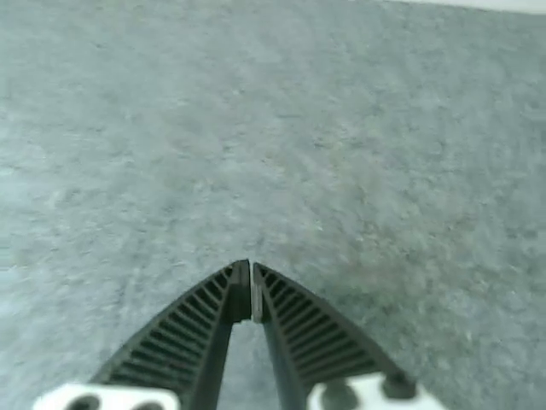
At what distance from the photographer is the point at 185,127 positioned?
0.307 m

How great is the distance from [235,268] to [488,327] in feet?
0.590

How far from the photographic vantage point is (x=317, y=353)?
3.51 inches

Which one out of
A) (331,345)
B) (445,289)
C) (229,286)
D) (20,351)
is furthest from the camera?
(445,289)

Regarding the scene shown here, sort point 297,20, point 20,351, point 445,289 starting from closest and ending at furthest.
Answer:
point 20,351, point 445,289, point 297,20

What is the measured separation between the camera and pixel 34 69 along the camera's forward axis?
33.9cm

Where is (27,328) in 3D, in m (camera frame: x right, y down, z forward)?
(-0.138, 0.069, 0.218)

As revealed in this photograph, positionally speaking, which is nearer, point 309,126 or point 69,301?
point 69,301

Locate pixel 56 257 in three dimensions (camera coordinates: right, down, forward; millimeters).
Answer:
(-134, 32, 242)

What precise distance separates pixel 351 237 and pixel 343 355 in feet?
0.576

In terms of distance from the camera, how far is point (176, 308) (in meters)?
0.105

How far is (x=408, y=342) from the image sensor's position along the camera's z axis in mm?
222

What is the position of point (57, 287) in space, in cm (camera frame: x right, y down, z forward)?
(-12.8, 4.9, 23.1)

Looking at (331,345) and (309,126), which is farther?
(309,126)

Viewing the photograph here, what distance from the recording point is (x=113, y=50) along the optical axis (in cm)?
35.7

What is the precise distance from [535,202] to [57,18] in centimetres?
45.6

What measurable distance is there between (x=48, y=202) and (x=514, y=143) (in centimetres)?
35.6

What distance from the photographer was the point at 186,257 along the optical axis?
245mm

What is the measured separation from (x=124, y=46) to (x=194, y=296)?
0.326m

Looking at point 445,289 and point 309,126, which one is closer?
point 445,289

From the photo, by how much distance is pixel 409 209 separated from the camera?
0.894 ft

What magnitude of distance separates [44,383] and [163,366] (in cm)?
16.4

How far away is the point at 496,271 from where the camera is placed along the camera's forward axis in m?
0.249
